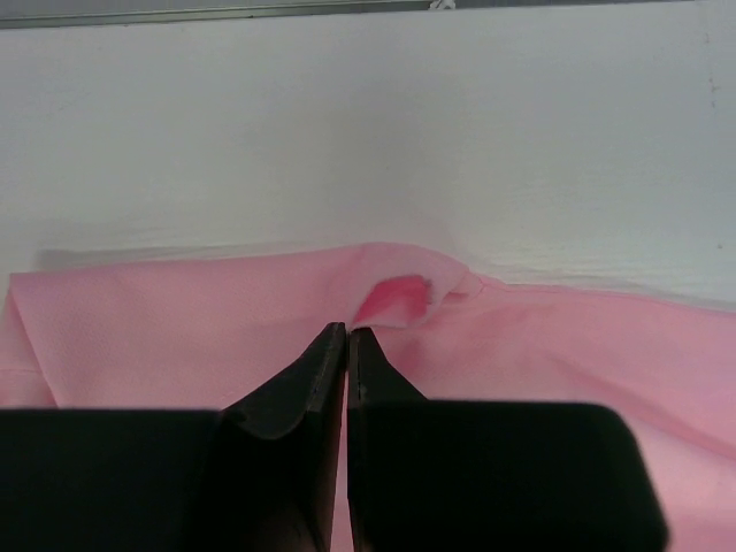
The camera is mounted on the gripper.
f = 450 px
What is the distance between the point at <263, 528> and the point at <176, 257>, measured point to point (mm)? Answer in JSON.
=> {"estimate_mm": 145}
What is the distance between the point at <228, 327> and the point at <708, 48>, measured point to point (mm)? Answer in JSON.
=> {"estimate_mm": 237}
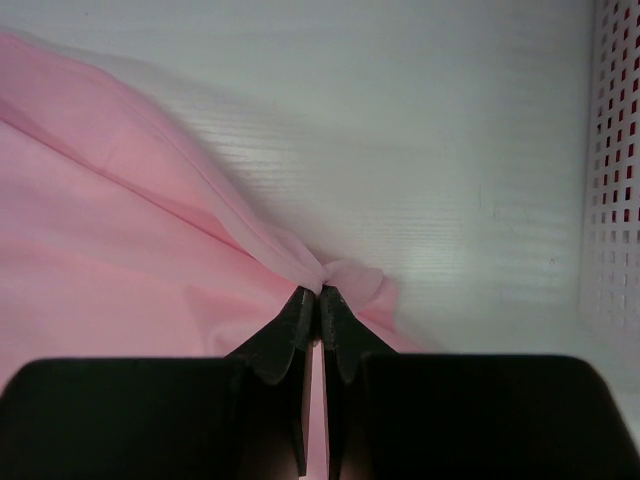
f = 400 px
What is the distance between the point at <604, 272> and the point at <60, 110>, measured point to point (mm)? Answer in JSON.
=> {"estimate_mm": 341}
What is the distance between the point at <632, 249> and the point at <417, 168>, measured point to point (mm)? Answer in JSON.
=> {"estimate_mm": 119}
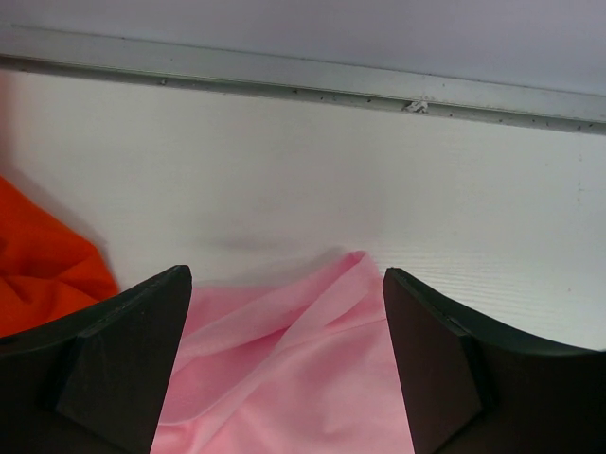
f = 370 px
What is the distance between the point at <442, 192> and the point at <40, 83>, measured point to point (mm)? Answer in JSON.
=> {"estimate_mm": 261}
What is the distance between the point at <205, 430> and the point at <128, 36>, measured point to point (mm)? Answer in JSON.
=> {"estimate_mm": 248}
